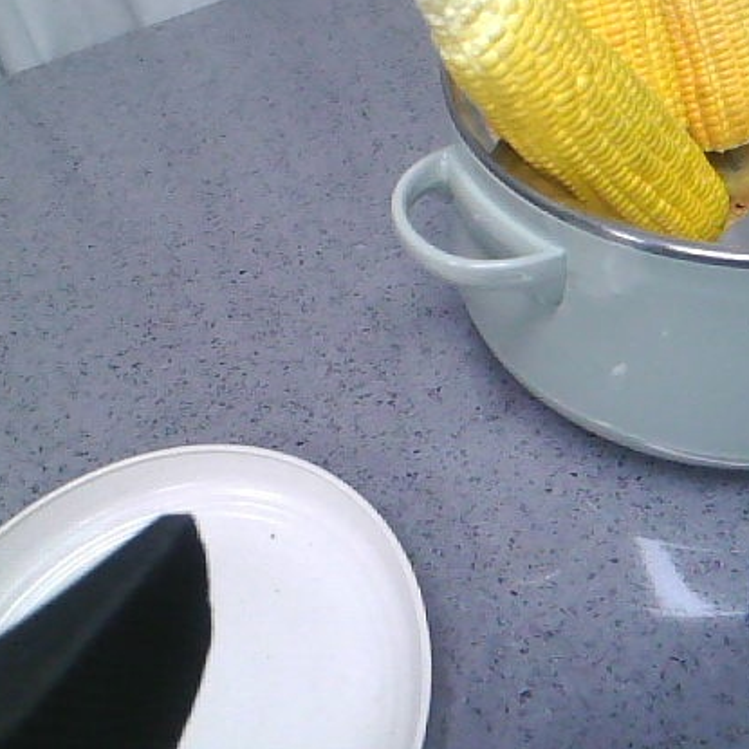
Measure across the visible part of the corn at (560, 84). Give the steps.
True span ≈ 4.4 cm
Edge pixels: (507, 139), (602, 41)
Span in the image = √((602 - 507)² + (139 - 41)²) = 136 px
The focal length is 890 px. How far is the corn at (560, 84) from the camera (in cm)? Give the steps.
Distance = focal length × true span / span in the image = 890 × 4.4 / 136 = 28.8 cm
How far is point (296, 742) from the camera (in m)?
0.313
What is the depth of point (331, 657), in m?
0.330
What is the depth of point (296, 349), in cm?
43.8
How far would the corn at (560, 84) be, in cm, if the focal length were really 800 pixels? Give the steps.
Distance = focal length × true span / span in the image = 800 × 4.4 / 136 = 25.9 cm
